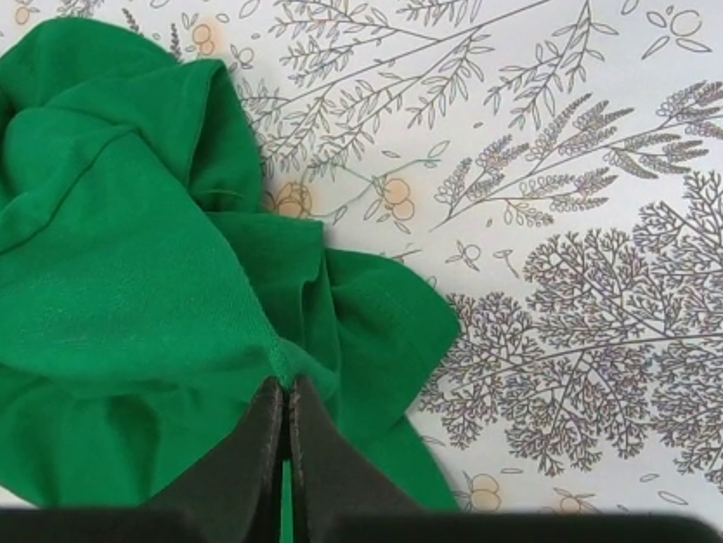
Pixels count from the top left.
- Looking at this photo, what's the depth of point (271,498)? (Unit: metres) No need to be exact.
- about 0.08m
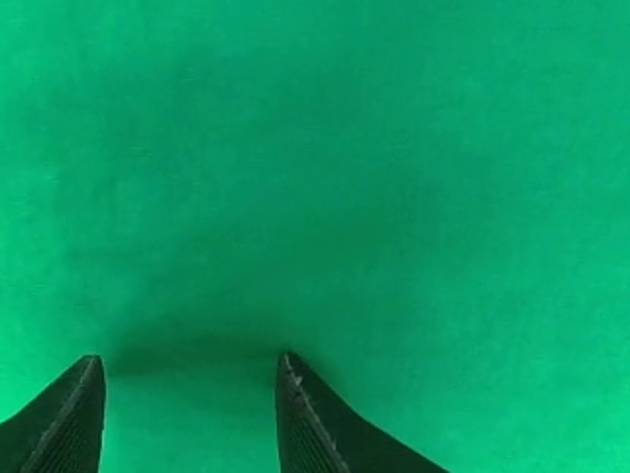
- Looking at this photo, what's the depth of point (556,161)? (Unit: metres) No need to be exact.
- about 0.13m
